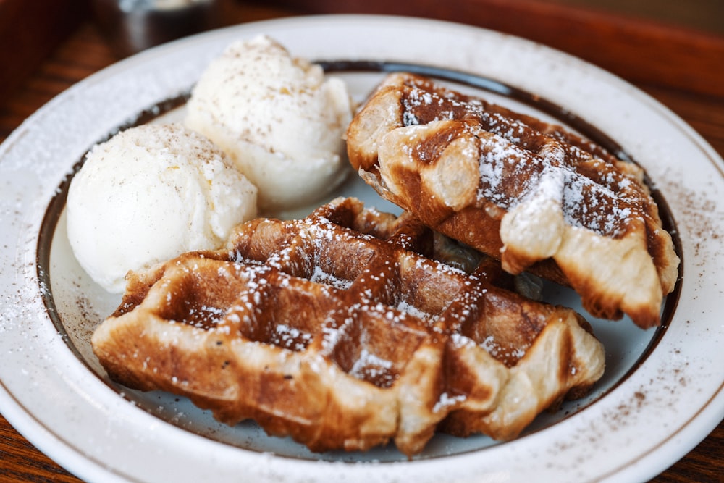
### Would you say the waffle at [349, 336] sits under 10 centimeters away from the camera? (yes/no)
no

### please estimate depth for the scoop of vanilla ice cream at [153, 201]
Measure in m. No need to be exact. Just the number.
0.30

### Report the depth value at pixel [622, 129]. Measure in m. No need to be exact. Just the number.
0.35

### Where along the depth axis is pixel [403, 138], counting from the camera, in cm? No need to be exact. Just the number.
28

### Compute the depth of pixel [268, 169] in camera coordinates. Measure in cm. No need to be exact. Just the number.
33

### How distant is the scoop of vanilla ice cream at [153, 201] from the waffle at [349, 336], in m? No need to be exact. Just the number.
0.08

